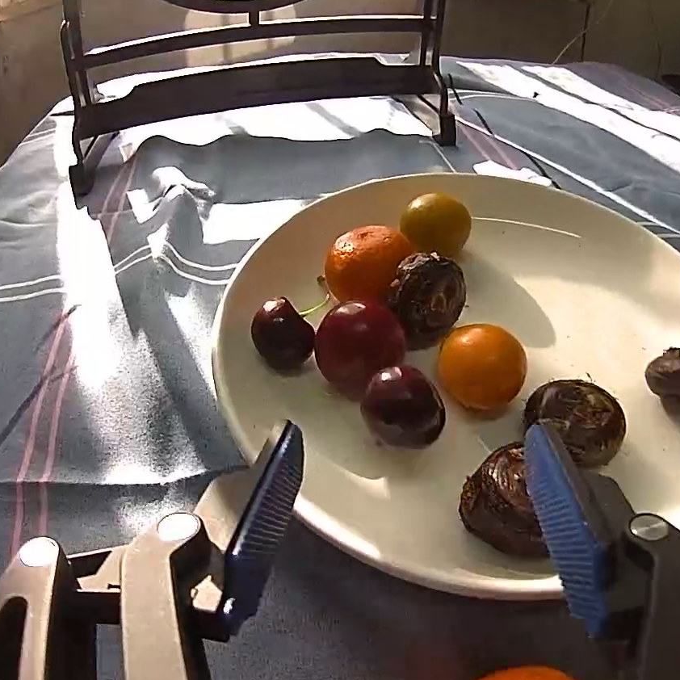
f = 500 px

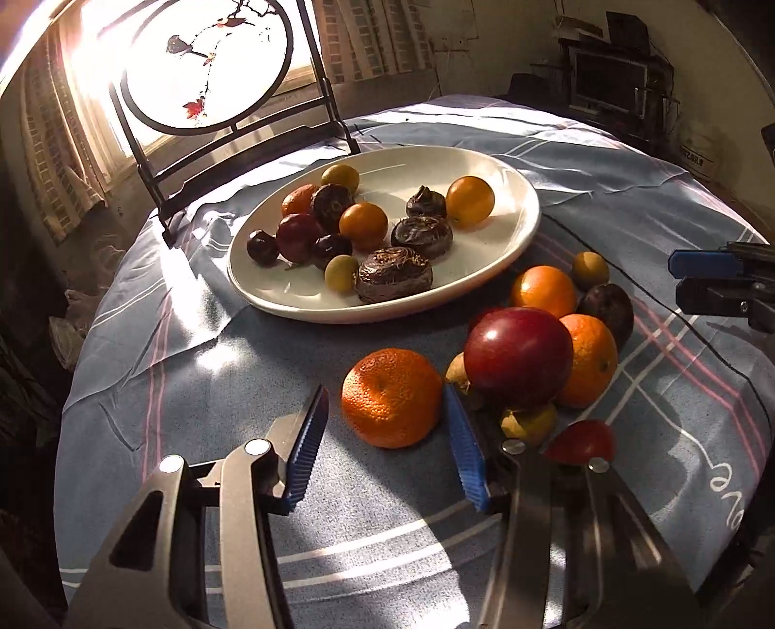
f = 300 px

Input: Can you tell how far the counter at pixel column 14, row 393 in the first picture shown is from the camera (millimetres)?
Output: 192
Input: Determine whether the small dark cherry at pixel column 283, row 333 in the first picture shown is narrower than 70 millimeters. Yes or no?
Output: yes
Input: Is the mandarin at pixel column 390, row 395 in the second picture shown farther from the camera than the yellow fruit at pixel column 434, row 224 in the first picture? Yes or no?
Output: no
